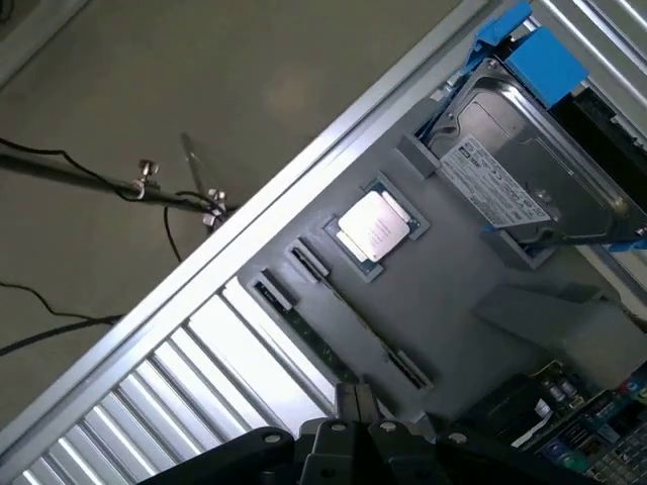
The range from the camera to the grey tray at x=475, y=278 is 30 cm.
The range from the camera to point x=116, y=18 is 124 cm.
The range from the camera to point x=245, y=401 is 32 cm.
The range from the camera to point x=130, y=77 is 122 cm.
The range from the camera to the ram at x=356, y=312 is 30 cm.
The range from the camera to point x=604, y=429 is 26 cm.
